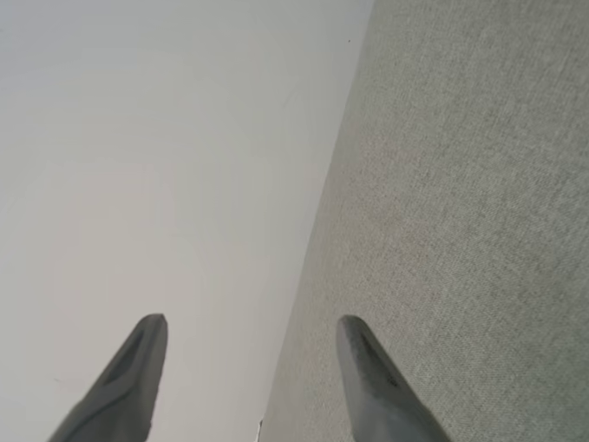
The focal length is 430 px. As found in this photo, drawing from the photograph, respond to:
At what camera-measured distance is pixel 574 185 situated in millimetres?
141

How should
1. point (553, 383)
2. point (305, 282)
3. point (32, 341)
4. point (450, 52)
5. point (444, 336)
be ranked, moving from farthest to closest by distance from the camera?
point (32, 341) → point (305, 282) → point (450, 52) → point (444, 336) → point (553, 383)

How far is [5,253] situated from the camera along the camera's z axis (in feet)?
1.909

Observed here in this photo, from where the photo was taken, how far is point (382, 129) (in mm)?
274

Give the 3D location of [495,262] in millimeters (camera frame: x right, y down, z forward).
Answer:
(73, 16, 166)

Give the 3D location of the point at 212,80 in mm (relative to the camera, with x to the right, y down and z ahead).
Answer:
(-102, -173, 539)

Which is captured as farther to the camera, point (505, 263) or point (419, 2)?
point (419, 2)

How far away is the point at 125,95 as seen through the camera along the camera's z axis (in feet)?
1.738

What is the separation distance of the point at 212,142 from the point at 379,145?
0.339m

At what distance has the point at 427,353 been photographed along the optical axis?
196mm

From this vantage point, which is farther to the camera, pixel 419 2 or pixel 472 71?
pixel 419 2

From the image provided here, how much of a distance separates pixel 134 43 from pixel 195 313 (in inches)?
15.42

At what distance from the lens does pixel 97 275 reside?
0.617m

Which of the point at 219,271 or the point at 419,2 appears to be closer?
the point at 419,2

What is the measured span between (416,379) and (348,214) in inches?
5.26

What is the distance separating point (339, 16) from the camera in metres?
0.534

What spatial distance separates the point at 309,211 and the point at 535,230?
48.0cm

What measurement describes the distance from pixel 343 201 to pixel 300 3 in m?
0.310

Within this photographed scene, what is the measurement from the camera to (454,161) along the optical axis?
19.6cm

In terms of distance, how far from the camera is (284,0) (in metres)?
0.518

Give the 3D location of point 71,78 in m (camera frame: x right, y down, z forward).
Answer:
(-0.271, -0.174, 0.512)

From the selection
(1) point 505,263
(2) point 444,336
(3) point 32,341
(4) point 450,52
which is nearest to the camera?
(1) point 505,263

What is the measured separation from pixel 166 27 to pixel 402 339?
0.458m
